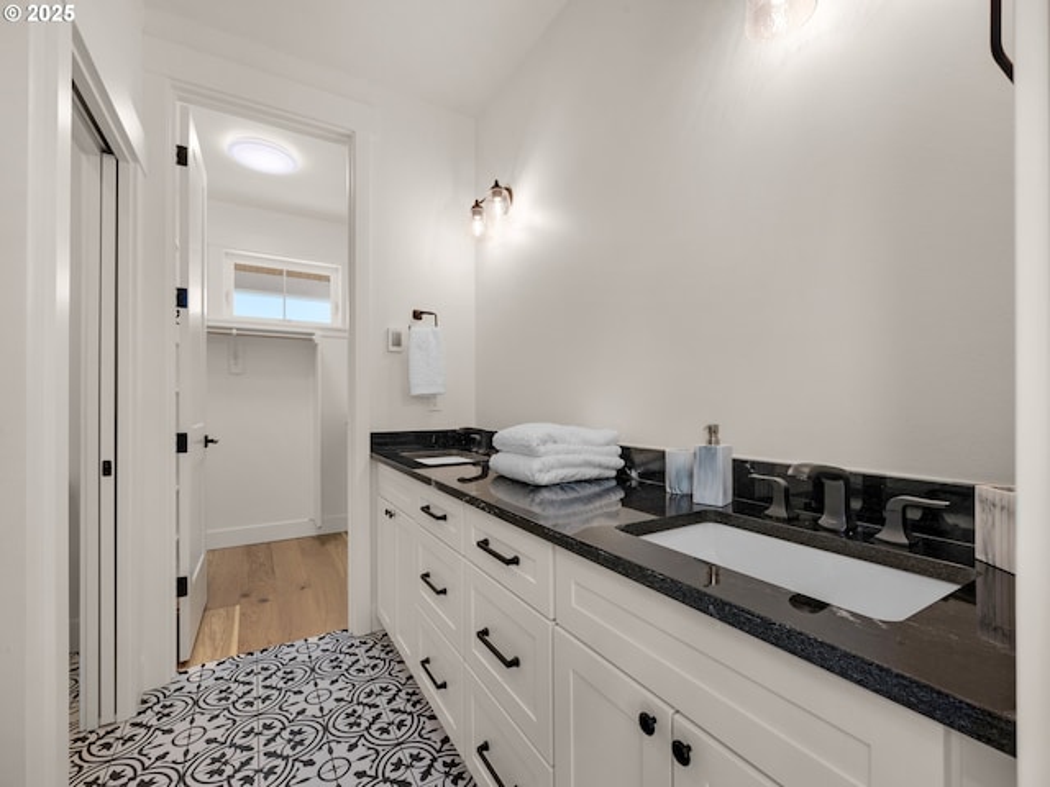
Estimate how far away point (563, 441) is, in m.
1.459
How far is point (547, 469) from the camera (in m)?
1.396
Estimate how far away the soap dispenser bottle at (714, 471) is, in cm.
117.1
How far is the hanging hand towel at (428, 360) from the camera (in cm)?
228.1
